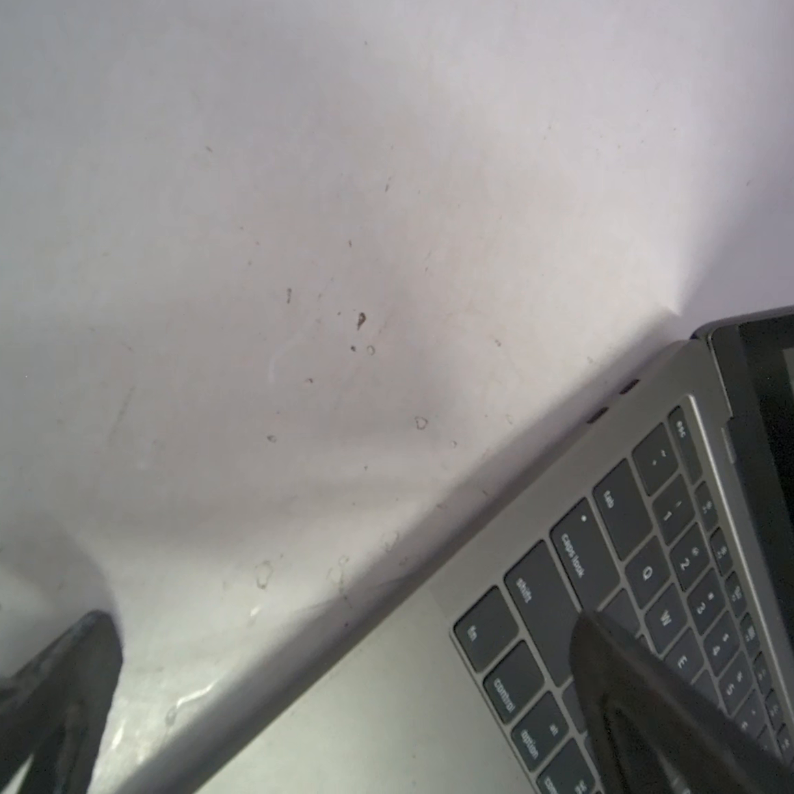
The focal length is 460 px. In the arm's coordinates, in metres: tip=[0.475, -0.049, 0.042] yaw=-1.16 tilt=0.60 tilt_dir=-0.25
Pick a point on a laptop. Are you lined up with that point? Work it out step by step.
Laptop: pixel (775, 507)
Where the gripper would land, going straight down: (319, 593)
Error right in the image ~ 0.163 m
Error up in the image ~ 0.008 m
Image right, in the arm's axes = (cos(yaw), sin(yaw)) = (cos(-1.16), sin(-1.16)) = (0.399, -0.917)
Image up, in the arm's axes = (-sin(yaw), cos(yaw)) = (0.917, 0.399)
Move = error right * image right + error up * image up = 0.163 * (0.399, -0.917) + 0.008 * (0.917, 0.399) = (0.072, -0.146) m
New position = tip + move = (0.475, -0.049) + (0.072, -0.146) = (0.547, -0.195) m
Length of the move = sqrt(0.072**2 + (-0.146)**2) = 0.163 m
Lined up (within 0.02 m)? 0.163 >= 0.02, so no
